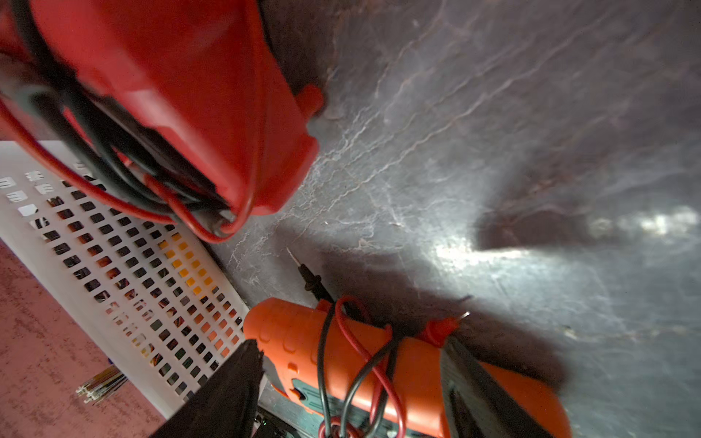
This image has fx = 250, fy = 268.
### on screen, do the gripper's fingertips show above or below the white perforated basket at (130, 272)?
Below.

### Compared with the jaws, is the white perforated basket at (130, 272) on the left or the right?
Left.

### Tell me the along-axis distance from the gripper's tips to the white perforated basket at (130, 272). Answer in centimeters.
~10.1 centimeters.

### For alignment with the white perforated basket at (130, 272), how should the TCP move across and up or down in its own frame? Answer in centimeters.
18.5 centimeters left, 4.6 centimeters down.

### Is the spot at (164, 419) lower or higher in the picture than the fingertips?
Lower.

